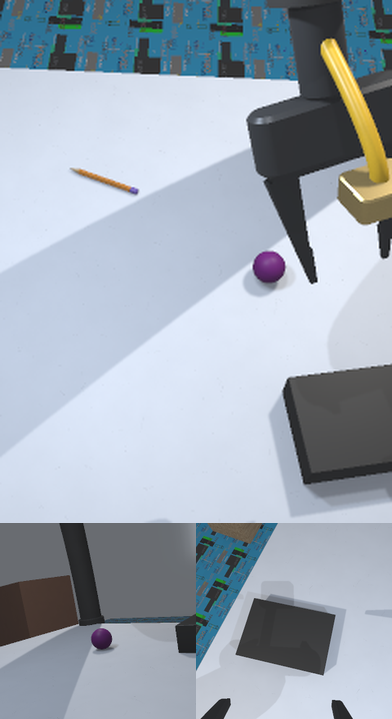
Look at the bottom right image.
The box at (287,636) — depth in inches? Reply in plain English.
Roughly 13.1 inches.
